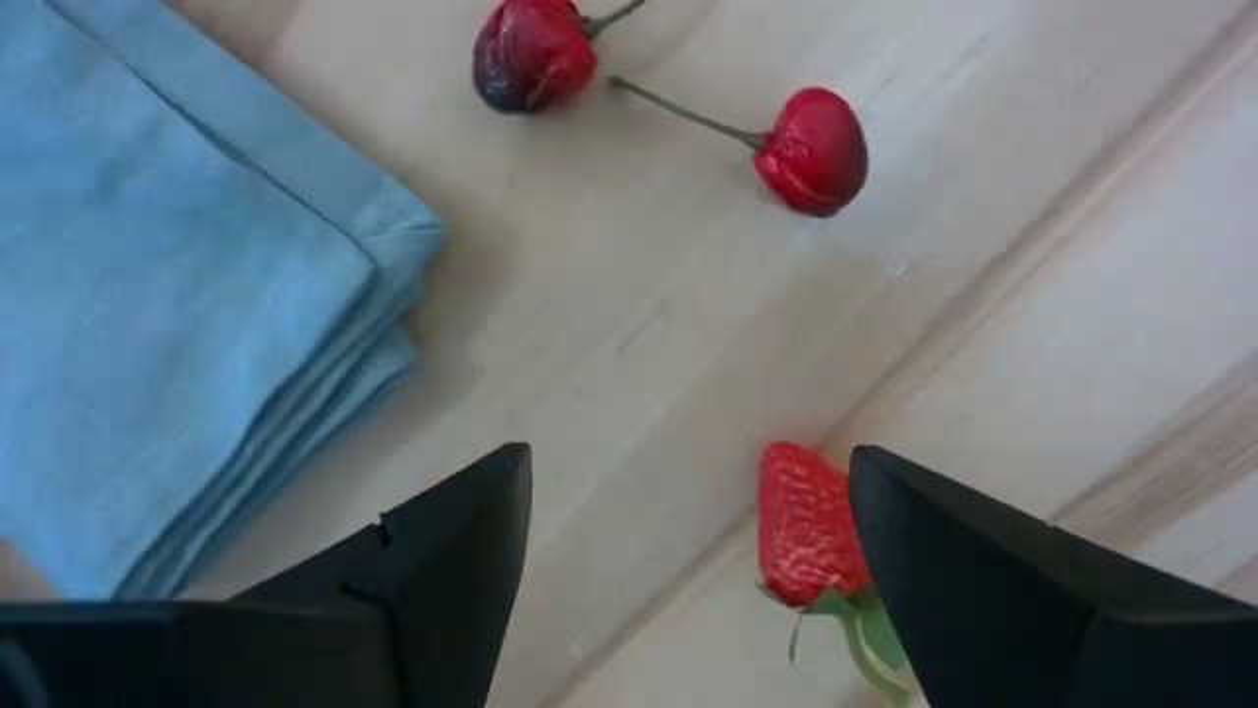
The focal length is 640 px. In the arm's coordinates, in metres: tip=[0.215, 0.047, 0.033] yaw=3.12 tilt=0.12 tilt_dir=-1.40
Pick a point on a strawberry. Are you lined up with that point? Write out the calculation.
Strawberry: pixel (802, 522)
Going straight down, the gripper lands at: (683, 405)
Offset right in the picture: about 0.023 m
Offset up in the picture: about -0.017 m
Picture right, in the arm's axes = (cos(yaw), sin(yaw)) = (cos(3.12), sin(3.12)) = (-1.000, 0.022)
Picture up, in the arm's axes = (-sin(yaw), cos(yaw)) = (-0.022, -1.000)
Move = offset right * picture right + offset up * picture up = 0.023 * (-1.000, 0.022) + (-0.017) * (-0.022, -1.000) = (-0.023, 0.018) m
Target = tip + move = (0.215, 0.047) + (-0.023, 0.018) = (0.192, 0.065) m
Distance to move = sqrt((-0.023)^2 + 0.018^2) = 0.029 m
Lined up (within 0.02 m)? 0.029 >= 0.02, so no
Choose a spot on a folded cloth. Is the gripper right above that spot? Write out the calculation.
Folded cloth: pixel (168, 295)
Going straight down, the gripper lands at: (683, 405)
Offset right in the picture: about -0.108 m
Offset up in the picture: about 0.027 m
Picture right, in the arm's axes = (cos(yaw), sin(yaw)) = (cos(3.12), sin(3.12)) = (-1.000, 0.022)
Picture up, in the arm's axes = (-sin(yaw), cos(yaw)) = (-0.022, -1.000)
Move = offset right * picture right + offset up * picture up = -0.108 * (-1.000, 0.022) + 0.027 * (-0.022, -1.000) = (0.107, -0.029) m
Target = tip + move = (0.215, 0.047) + (0.107, -0.029) = (0.322, 0.018) m
Distance to move = sqrt(0.107^2 + (-0.029)^2) = 0.111 m
Lined up (within 0.02 m)? 0.111 >= 0.02, so no
